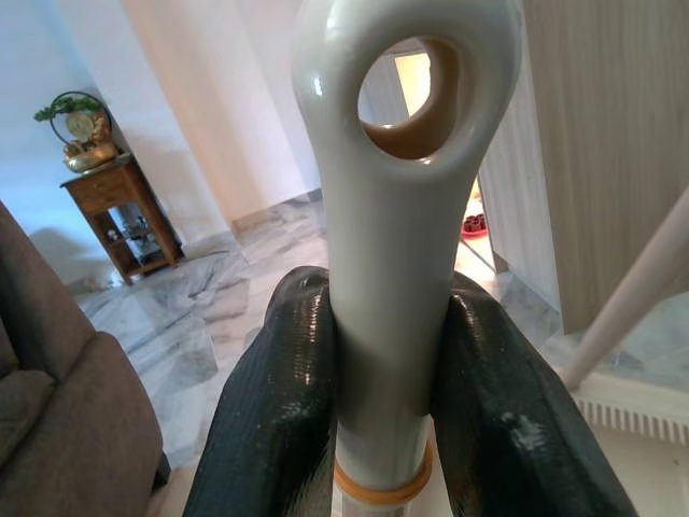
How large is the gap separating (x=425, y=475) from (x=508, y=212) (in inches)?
48.38

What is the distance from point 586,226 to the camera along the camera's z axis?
1020mm

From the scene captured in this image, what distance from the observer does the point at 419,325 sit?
7.1cm

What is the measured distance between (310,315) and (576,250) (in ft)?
3.67

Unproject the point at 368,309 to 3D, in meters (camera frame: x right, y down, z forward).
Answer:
(0.003, 0.008, 0.069)

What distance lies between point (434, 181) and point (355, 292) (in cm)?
2.1

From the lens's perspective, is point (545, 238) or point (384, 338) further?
point (545, 238)

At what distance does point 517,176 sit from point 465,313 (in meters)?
1.13

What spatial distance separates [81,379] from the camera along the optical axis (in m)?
0.89

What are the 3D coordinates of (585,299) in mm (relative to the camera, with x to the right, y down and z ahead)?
(604, 110, 1110)

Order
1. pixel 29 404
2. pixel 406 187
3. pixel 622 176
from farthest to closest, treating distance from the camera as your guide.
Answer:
pixel 622 176 > pixel 29 404 > pixel 406 187

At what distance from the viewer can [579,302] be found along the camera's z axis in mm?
1111

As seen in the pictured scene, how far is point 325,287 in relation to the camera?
7.8cm

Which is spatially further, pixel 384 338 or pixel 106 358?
pixel 106 358

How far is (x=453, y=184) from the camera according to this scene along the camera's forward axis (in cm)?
6.3

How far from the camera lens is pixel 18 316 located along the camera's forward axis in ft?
2.72

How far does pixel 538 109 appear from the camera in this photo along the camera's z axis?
35.52 inches
